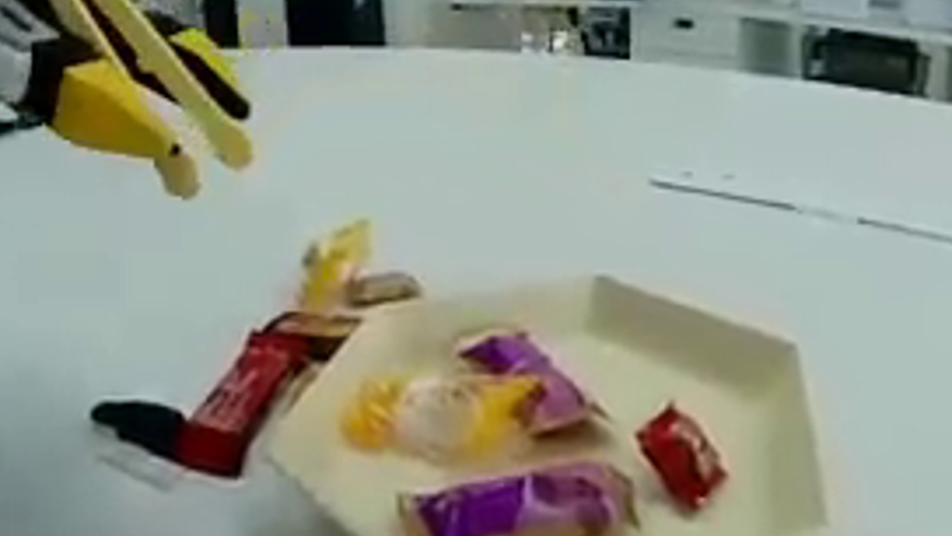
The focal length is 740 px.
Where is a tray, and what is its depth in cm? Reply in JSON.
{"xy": [638, 348], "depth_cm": 35.6}
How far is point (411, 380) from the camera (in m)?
0.333
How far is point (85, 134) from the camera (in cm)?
22.9
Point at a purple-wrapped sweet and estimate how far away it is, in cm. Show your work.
Pixel: (561, 506)
Edge pixels: (415, 535), (632, 493)
Size in the image = √((632 − 415)² + (535 − 493)²) = 221 px
Real size ≈ 7.5 cm
Distance from the camera = focal length × real size ÷ size in the image = 740 × 7.5 ÷ 221 = 25.1 cm
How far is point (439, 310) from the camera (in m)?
0.356
